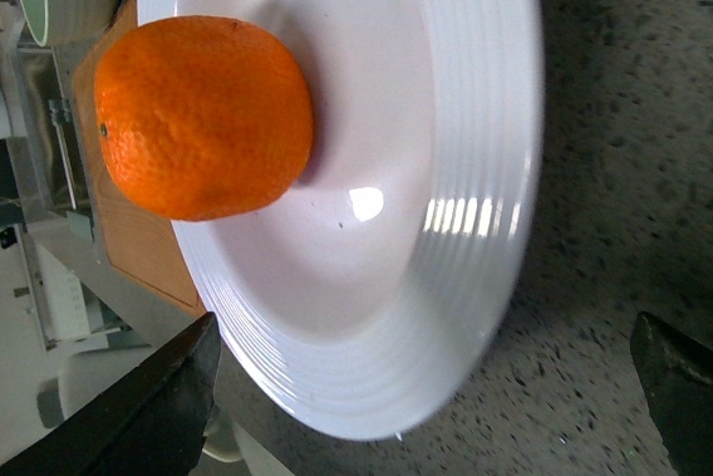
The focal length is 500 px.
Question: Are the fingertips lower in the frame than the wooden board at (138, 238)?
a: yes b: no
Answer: a

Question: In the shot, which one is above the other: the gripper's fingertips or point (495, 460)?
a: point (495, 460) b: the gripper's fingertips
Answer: b

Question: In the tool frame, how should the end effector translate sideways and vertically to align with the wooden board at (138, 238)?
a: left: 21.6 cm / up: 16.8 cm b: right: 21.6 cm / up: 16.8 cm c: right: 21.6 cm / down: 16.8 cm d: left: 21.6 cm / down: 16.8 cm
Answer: d

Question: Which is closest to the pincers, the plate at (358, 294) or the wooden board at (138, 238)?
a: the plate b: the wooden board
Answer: a

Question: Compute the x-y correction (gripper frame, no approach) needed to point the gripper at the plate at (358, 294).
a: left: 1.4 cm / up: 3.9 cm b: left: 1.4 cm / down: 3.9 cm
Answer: b

